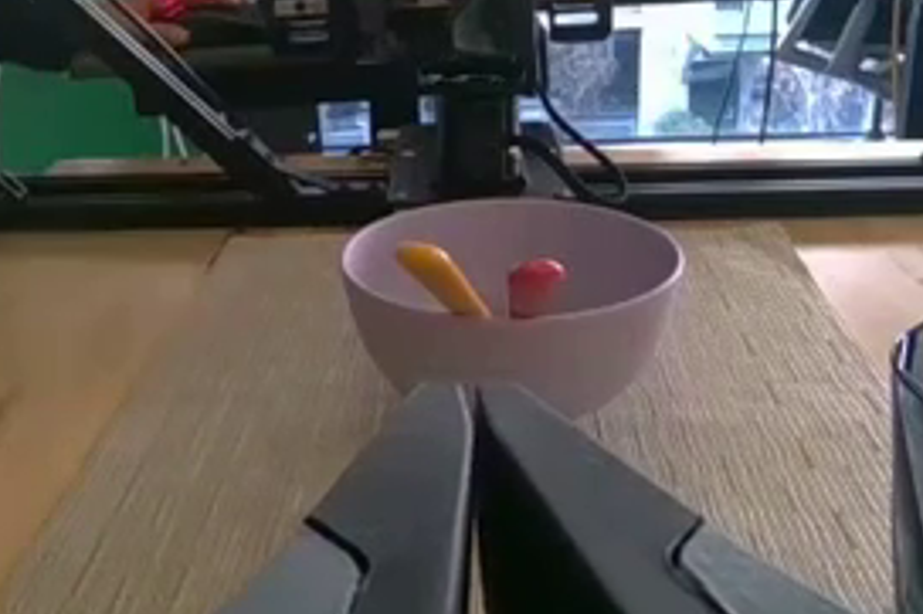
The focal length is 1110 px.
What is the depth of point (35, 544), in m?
0.419
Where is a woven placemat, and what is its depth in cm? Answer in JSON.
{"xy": [751, 422], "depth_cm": 48.2}
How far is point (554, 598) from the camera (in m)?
0.076
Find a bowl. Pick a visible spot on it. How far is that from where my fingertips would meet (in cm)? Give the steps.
Where the fingertips would meet: at (478, 424), depth ~ 10.9 cm
Bowl: at (571, 354), depth ~ 43.0 cm
Forward = object depth - fingertip depth = 43.0 - 10.9 = 32.1 cm
Right of the fingertips ~ 6.7 cm
Down from the fingertips ~ 2.7 cm
Distance = sqrt(forward**2 + right**2 + down**2) = sqrt(32.1**2 + 6.7**2 + 2.7**2) = 32.9 cm
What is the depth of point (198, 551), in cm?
41.1
